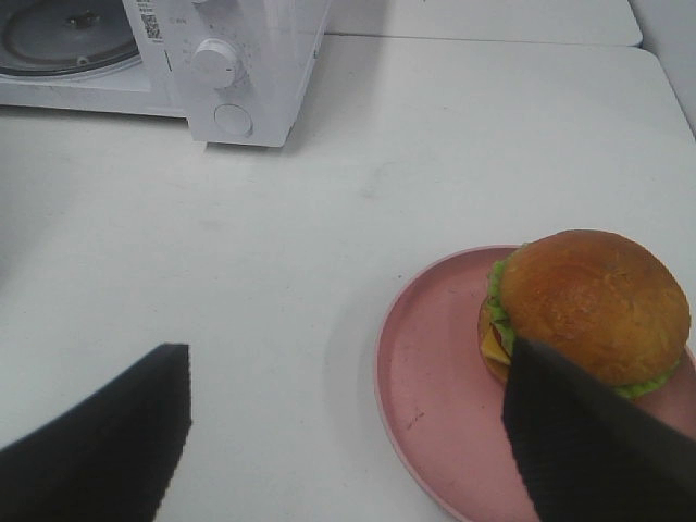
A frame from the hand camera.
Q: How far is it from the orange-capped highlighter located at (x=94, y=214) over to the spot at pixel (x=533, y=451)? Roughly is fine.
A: I can't answer that: there isn't an orange-capped highlighter in the photo.
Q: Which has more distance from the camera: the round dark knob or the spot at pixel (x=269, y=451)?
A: I don't see a round dark knob.
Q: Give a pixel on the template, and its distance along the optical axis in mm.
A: I can't see the template here.
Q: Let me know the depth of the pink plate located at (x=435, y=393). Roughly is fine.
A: 376 mm
